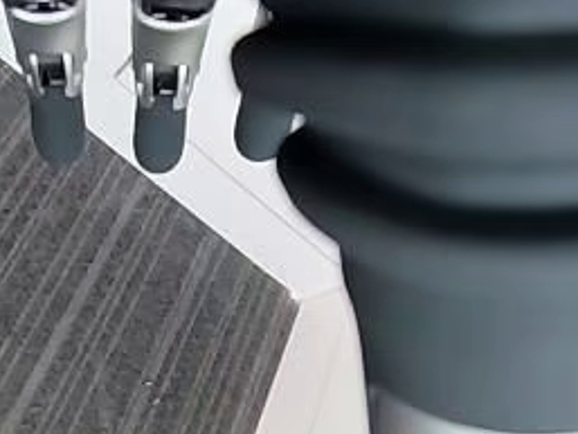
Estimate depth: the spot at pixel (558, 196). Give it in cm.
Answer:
5.2
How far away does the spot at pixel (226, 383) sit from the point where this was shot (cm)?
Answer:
78.8
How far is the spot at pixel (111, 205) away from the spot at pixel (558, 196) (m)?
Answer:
0.755
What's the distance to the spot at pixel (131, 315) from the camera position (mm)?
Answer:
737
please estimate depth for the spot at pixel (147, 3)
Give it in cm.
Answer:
14.1
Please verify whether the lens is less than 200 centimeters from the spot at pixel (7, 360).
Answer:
Yes.
